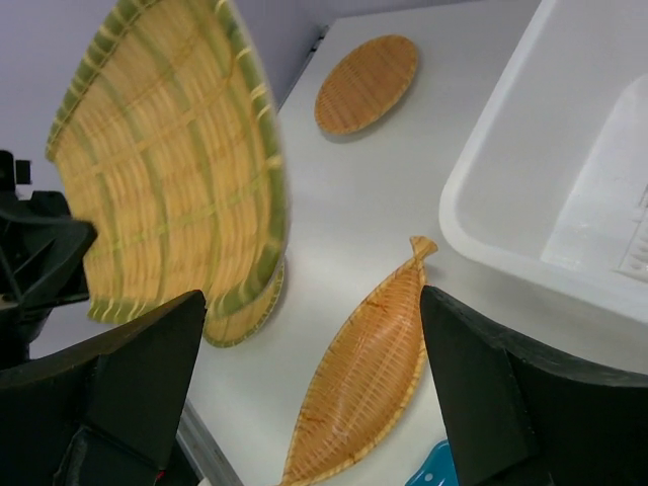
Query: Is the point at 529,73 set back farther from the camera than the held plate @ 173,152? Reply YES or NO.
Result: YES
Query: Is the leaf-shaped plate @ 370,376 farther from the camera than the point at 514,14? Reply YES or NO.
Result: NO
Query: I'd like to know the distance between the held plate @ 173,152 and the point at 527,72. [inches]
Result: I get 9.1 in.
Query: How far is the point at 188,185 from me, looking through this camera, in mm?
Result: Maybe 221 mm.
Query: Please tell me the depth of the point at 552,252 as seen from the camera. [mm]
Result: Roughly 337 mm from the viewpoint.
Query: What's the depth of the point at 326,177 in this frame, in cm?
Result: About 59.0 cm from the camera.
